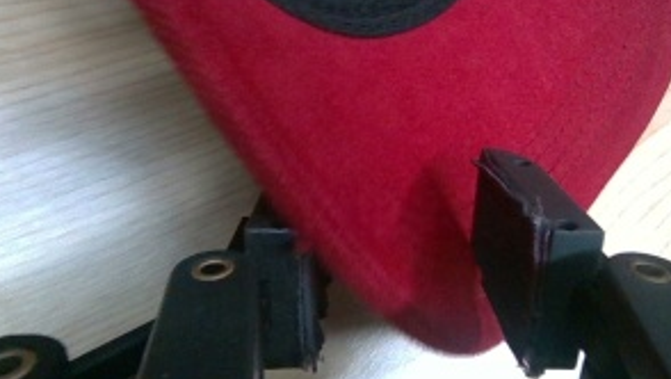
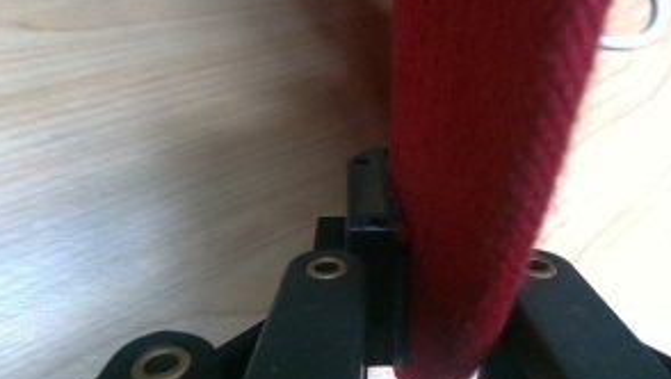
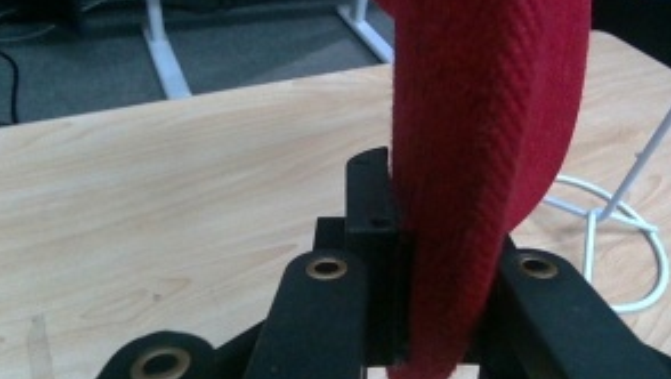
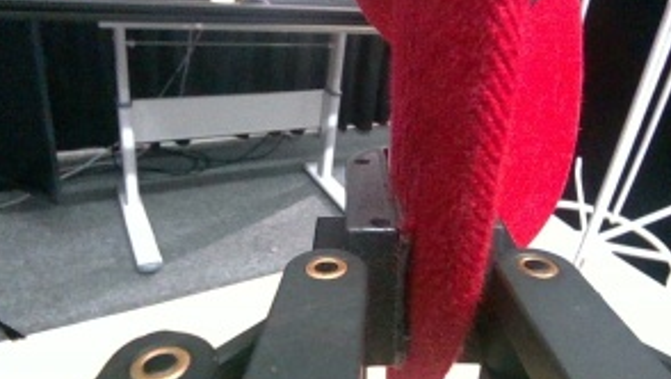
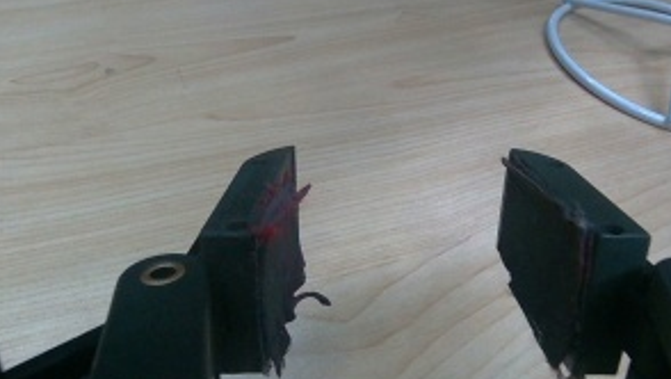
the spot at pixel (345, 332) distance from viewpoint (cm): 15.9
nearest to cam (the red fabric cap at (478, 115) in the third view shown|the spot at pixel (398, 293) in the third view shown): red fabric cap at (478, 115) in the third view shown
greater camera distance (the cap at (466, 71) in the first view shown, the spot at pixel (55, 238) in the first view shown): cap at (466, 71) in the first view shown
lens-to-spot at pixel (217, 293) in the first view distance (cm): 6.7
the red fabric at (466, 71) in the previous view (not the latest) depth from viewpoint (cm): 6.3
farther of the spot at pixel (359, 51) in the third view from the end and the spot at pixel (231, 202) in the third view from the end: spot at pixel (359, 51) in the third view from the end
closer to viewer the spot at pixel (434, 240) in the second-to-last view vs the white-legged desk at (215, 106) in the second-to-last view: spot at pixel (434, 240) in the second-to-last view
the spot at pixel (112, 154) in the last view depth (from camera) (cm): 20.2
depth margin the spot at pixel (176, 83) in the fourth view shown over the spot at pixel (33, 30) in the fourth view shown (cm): 58.9
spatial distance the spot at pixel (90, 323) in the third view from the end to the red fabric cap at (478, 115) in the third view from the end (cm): 28.4
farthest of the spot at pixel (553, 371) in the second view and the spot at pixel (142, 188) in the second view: spot at pixel (142, 188) in the second view
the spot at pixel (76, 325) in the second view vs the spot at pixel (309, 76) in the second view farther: spot at pixel (309, 76) in the second view
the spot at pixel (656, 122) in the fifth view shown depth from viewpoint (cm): 23.7
